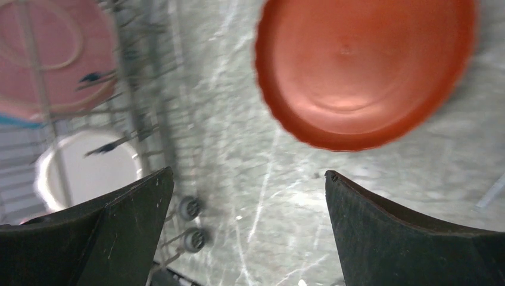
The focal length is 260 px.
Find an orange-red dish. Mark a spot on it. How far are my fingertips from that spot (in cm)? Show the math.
Where the fingertips would meet: pixel (247, 174), depth ≈ 14.9 cm
Orange-red dish: pixel (362, 65), depth ≈ 21.5 cm
Ahead = object depth − fingertip depth = 21.5 − 14.9 = 6.6 cm
Right of the fingertips ≈ 9.4 cm
Down from the fingertips ≈ -8.2 cm
Distance = √(ahead² + right² + down²) = √(6.6² + 9.4² + (-8.2)²) = 14.1 cm
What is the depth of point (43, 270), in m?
0.061
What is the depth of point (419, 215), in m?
0.082
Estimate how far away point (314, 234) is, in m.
0.269
